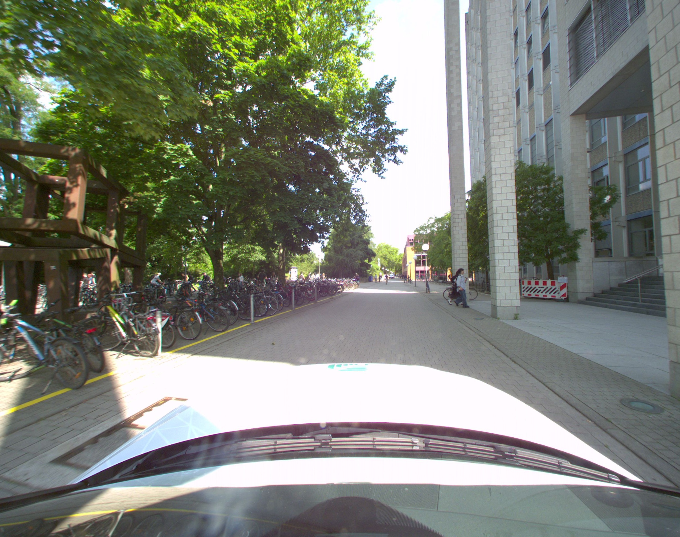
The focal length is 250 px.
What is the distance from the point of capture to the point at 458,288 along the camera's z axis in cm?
1077

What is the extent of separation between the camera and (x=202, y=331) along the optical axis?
6473 millimetres

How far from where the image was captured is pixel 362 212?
16594 millimetres

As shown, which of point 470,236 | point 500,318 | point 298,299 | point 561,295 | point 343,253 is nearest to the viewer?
point 500,318

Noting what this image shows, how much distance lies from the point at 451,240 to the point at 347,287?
41.5 feet

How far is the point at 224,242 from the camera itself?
8.55 m

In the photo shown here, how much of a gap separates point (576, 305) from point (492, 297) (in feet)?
19.3

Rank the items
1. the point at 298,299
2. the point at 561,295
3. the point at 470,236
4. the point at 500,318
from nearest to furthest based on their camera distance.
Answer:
the point at 500,318
the point at 298,299
the point at 561,295
the point at 470,236

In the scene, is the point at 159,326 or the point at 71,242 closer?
the point at 159,326

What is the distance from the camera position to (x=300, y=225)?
1073 centimetres

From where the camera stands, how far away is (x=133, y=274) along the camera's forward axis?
33.1 ft

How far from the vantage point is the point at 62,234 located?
20.7ft

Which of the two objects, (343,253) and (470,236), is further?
(343,253)

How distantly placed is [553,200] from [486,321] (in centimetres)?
1331

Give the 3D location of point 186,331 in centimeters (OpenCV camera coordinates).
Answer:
(-351, 141, 563)

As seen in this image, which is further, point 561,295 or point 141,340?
point 561,295

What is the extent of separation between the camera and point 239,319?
24.2 feet

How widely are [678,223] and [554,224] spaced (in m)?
12.0

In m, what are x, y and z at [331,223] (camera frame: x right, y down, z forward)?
(-0.94, -3.08, 18.32)

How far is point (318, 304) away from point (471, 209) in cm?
1192

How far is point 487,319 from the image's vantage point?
25.2ft

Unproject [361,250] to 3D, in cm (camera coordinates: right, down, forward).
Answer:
(344, -332, 5216)

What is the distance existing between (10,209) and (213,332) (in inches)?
1100
